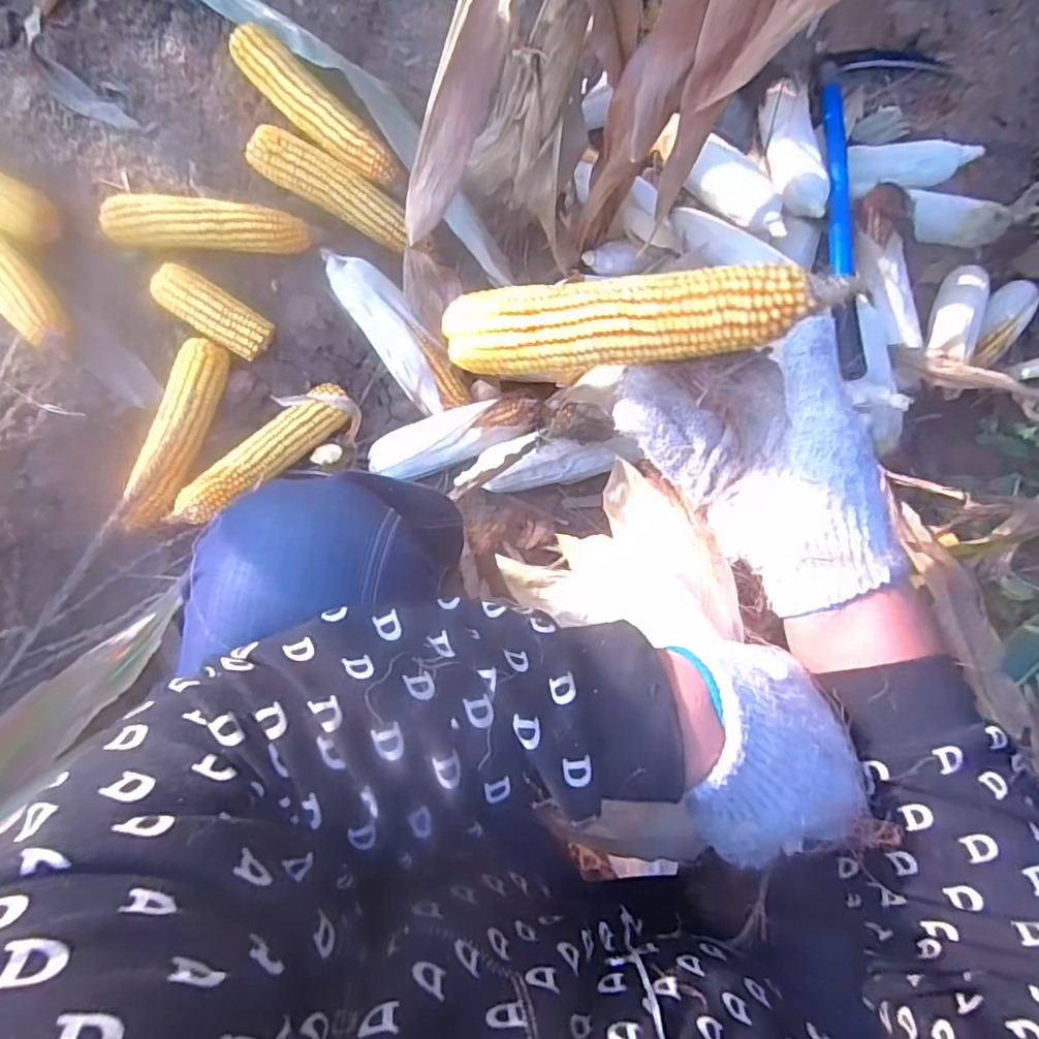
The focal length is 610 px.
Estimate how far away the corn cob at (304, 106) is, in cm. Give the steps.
Endpoints: (233, 31), (392, 185)
Physical span ≈ 25.8 cm
Span in pixels = √((392 − 233)² + (185 − 31)²) = 221 px
Distance from the camera = focal length × physical span ÷ span in pixels = 610 × 25.8 ÷ 221 = 71.2 cm
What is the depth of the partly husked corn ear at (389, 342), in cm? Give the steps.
Endpoints: (325, 250), (443, 411)
Physical span ≈ 24.4 cm
Span in pixels = √((443 − 325)² + (411 − 250)²) = 200 px
Distance from the camera = focal length × physical span ÷ span in pixels = 610 × 24.4 ÷ 200 = 74.4 cm
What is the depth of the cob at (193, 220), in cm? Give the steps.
Endpoints: (98, 218), (313, 233)
Physical span ≈ 24.6 cm
Span in pixels = √((313 − 98)² + (233 − 218)²) = 216 px
Distance from the camera = focal length × physical span ÷ span in pixels = 610 × 24.6 ÷ 216 = 69.5 cm
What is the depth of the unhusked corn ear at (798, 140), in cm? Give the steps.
Endpoints: (779, 80), (812, 218)
Physical span ≈ 18.6 cm
Span in pixels = √((812 − 779)² + (218 − 80)²) = 142 px
Distance from the camera = focal length × physical span ÷ span in pixels = 610 × 18.6 ÷ 142 = 79.9 cm
